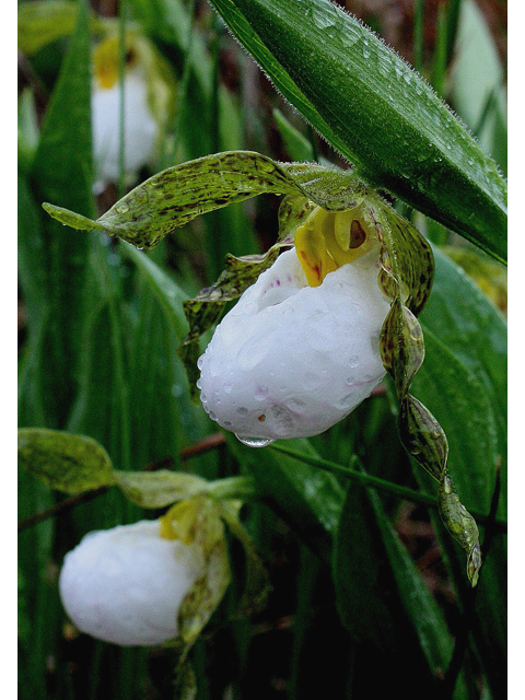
Q: Could you estimate how far the white slipper-shaped pouch seen at [296, 351] is from the camera?
A: Its depth is about 100 millimeters.
Q: From the camera, how far is the yellow staminode seen at [330, 242]?
A: The yellow staminode seen at [330, 242] sits about 113 millimeters away.
Q: Along the viewing direction, how far away is the spot at [283, 318]?
A: Roughly 102 millimeters from the viewpoint.
